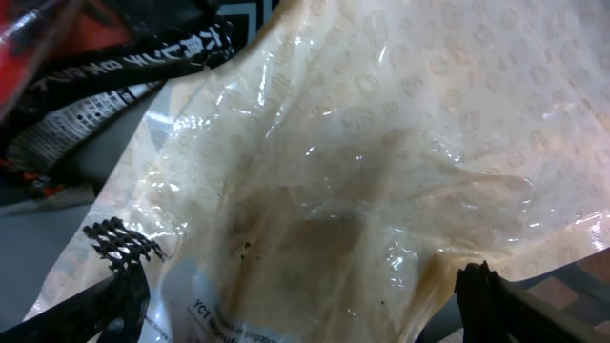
<question>What's the camera depth reading for the spot at pixel <144, 280>?
A: 4.3 centimeters
B: 9.3 centimeters</question>
<answer>B</answer>
<question>For this image, determine the depth of the spot at pixel <52, 175>.
A: 9.8 centimeters
B: 19.6 centimeters</question>
<answer>A</answer>
<question>What's the distance from my viewpoint to the spot at pixel <336, 125>?
A: 10.3 centimeters
B: 7.0 centimeters</question>
<answer>A</answer>
<question>Give me the depth of the spot at pixel <158, 222>.
A: 10.1 centimeters
B: 2.5 centimeters
C: 5.0 centimeters</question>
<answer>A</answer>
<question>What depth would a depth sensor at the camera report for the spot at pixel <480, 185>?
A: 21.7 centimeters
B: 10.7 centimeters
C: 43.9 centimeters
D: 89.1 centimeters</question>
<answer>B</answer>
<question>please estimate depth for the spot at pixel <498, 130>
A: 6.3 centimeters
B: 3.7 centimeters
C: 18.3 centimeters
D: 10.8 centimeters</question>
<answer>D</answer>
<question>what is distance of the spot at pixel <96, 95> to the camera
A: 4.8 centimeters
B: 9.4 centimeters
C: 2.5 centimeters</question>
<answer>B</answer>
